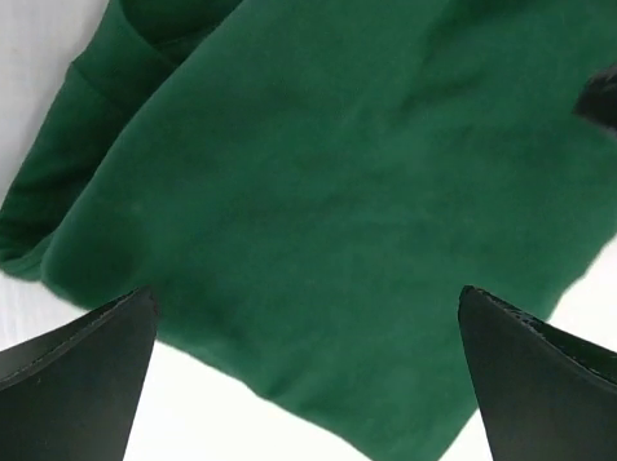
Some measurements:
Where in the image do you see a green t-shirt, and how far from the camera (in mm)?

column 347, row 155, 195 mm

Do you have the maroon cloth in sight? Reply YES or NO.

NO

